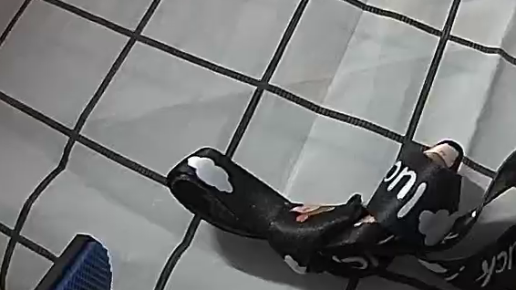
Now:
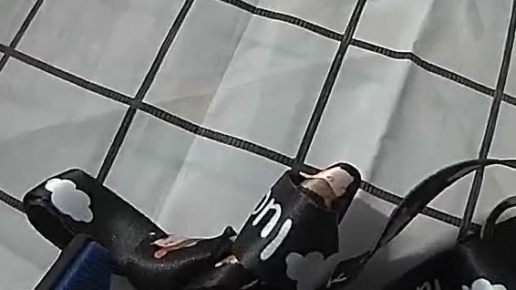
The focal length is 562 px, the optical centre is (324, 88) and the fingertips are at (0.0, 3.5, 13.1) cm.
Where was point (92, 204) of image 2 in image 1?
[230, 177]
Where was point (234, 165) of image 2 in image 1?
[353, 141]
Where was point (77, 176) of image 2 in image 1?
[211, 153]
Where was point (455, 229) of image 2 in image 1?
out of view
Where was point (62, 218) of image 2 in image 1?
[207, 189]
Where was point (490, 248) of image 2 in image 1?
out of view
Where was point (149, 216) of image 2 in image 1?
[275, 188]
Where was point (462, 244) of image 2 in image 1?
out of view
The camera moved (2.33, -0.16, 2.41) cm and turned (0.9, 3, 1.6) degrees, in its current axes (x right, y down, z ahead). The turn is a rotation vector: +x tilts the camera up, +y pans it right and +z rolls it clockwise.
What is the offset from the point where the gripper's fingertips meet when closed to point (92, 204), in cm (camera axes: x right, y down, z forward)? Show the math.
In image 1: (230, 177)
Lens distortion: too large to triangulate
Estimated depth ≈ 12.1 cm
Right of the camera ≈ -5.4 cm
Down from the camera ≈ 2.7 cm
Offset = (right, down, depth) - fingertips = (-5.4, 2.7, 12.1) - (0.0, 3.5, 13.1) = (-5.4, -0.8, -1.0) cm
Between the fingers? no
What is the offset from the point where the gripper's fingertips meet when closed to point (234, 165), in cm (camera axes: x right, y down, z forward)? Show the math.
In image 1: (353, 141)
Lens distortion: small
Without the rotation = (353, 141) rotated by (-0.9, -3, -1.6) degrees = (325, 149)
Shift in x = 325 - 234 = 91 px
Pixels from centre = 325 - 324 = 1 px
Depth = (focal length × move right - pixels from centre × move ahead) / shift = (562 × 2.33 - 1 × 2.41) / 91 = (1309.46 - 2.41) / 91 = 1307.05 / 91 = 14.4 cm
Right of the camera = (x - centre x) × depth / focal length = (234 - 324) × 14.4 / 562 = -2.3 cm
Down from the camera = (y - centre y) × depth / focal length = (165 - 88) × 14.4 / 562 = 2.0 cm
Offset = (right, down, depth) - fingertips = (-2.3, 2.0, 14.4) - (0.0, 3.5, 13.1) = (-2.3, -1.5, 1.3) cm
Between the fingers? no
